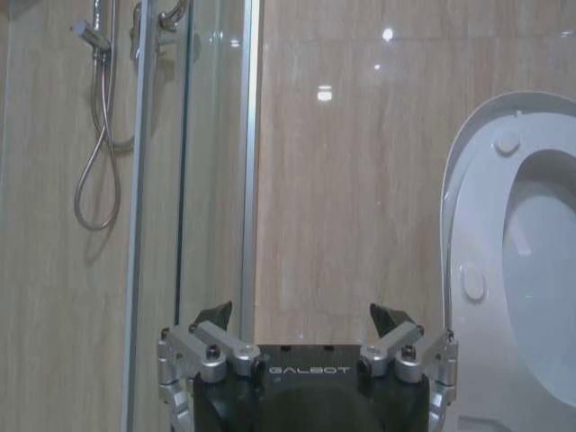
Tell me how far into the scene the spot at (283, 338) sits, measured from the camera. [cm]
about 78.3cm
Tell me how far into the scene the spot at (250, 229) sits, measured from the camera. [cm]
about 79.7cm
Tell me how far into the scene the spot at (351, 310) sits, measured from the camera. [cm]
about 78.0cm
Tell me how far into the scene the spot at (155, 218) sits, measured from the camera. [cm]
about 41.3cm
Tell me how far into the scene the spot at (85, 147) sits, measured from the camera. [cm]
about 90.4cm
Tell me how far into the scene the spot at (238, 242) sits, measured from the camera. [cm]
about 76.3cm
